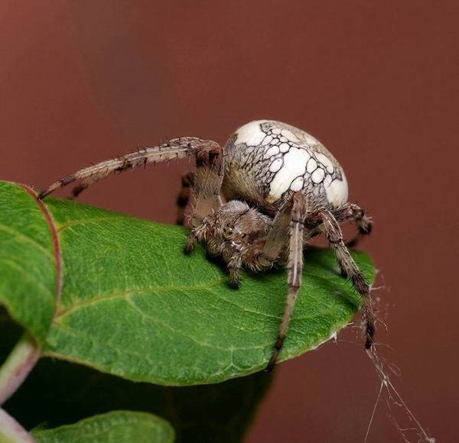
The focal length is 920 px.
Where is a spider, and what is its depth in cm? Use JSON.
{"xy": [259, 202], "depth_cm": 7.7}
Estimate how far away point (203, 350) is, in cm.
5.6
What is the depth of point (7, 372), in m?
0.05
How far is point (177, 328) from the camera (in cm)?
5.7
